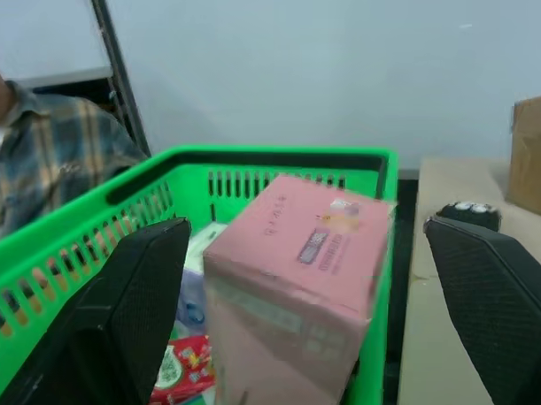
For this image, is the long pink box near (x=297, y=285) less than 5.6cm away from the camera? no
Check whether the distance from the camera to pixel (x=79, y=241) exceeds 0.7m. no
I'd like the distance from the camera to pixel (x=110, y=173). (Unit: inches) Roughly 32.3in.
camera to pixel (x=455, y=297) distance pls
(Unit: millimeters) 86mm.
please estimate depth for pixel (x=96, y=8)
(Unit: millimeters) 858mm or so.
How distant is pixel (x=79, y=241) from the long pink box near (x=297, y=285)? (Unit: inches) Roughly 10.4in in a straight line.
